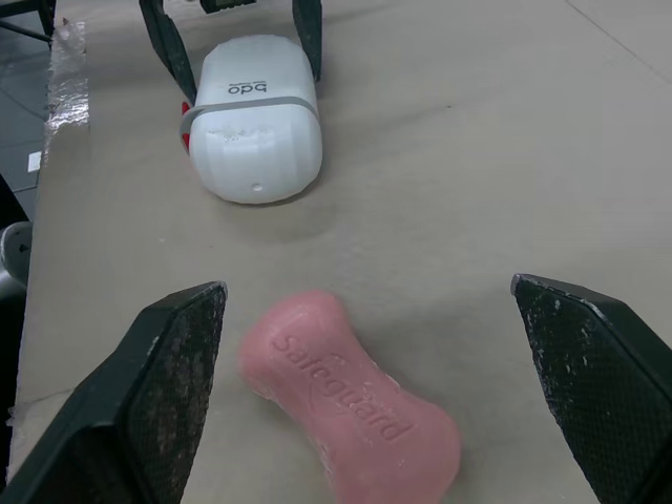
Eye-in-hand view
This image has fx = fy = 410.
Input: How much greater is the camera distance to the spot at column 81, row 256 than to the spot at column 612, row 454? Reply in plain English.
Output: The range offset of the spot at column 81, row 256 beyond the spot at column 612, row 454 is 0.132 m.
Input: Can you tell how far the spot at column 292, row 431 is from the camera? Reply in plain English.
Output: The spot at column 292, row 431 is at a depth of 0.145 m.
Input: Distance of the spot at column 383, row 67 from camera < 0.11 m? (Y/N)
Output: N
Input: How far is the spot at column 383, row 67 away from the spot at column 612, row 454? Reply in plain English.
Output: Measured point to point, the spot at column 383, row 67 and the spot at column 612, row 454 are 0.253 m apart.
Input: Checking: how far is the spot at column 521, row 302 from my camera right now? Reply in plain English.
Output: The camera sees the spot at column 521, row 302 at a depth of 0.098 m.
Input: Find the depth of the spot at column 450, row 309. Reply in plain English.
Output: Along the camera's viewing axis, the spot at column 450, row 309 is 0.171 m out.
